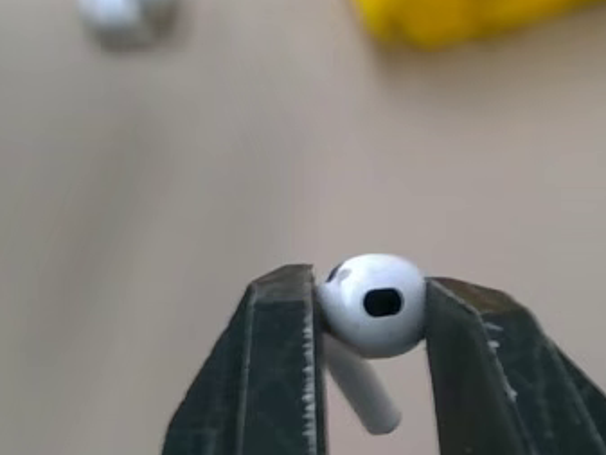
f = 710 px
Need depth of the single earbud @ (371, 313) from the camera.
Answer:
95 millimeters
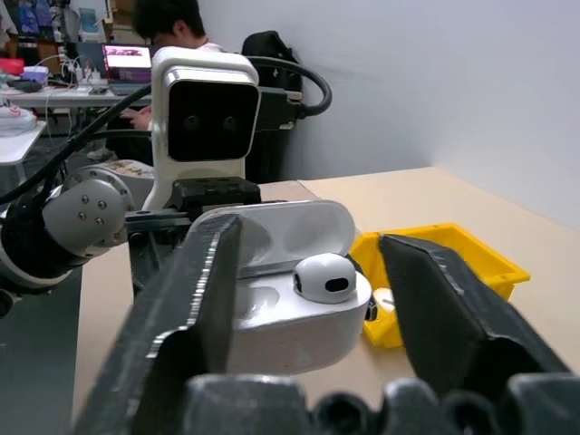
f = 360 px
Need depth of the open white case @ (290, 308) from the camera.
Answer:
104 millimeters
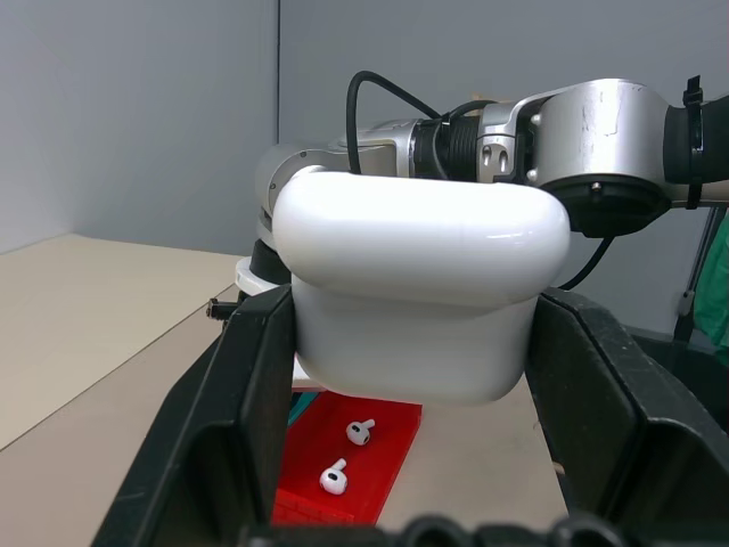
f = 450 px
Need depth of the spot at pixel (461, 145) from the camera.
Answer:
273 millimeters
